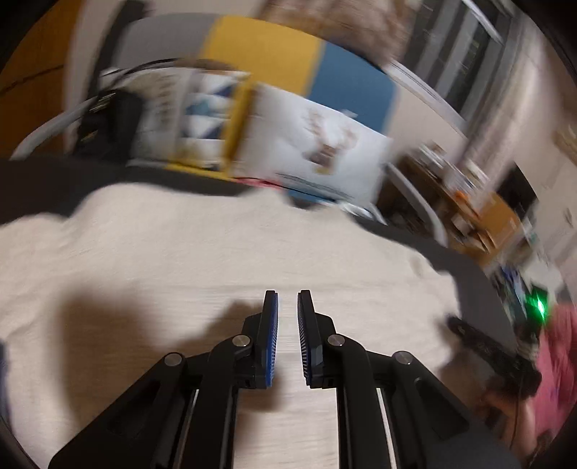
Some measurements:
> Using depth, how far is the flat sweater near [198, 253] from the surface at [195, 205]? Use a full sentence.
Taking depth into account, the flat sweater near [198, 253] and the surface at [195, 205] are 5.9 cm apart.
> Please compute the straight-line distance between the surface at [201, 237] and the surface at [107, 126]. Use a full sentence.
The straight-line distance between the surface at [201, 237] and the surface at [107, 126] is 54.1 cm.
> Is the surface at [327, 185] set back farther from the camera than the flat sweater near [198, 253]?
Yes.
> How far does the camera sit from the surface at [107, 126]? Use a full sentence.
Relative to the camera, the surface at [107, 126] sits at a depth of 39.4 cm.
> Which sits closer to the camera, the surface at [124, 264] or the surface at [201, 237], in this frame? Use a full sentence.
In this photo, of the surface at [124, 264] and the surface at [201, 237], the one closer to the camera is the surface at [124, 264].
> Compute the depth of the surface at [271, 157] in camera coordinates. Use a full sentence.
Seen from the camera, the surface at [271, 157] lies at a depth of 63.1 cm.
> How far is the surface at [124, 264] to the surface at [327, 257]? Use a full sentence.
The actual distance between the surface at [124, 264] and the surface at [327, 257] is close to 18.3 cm.
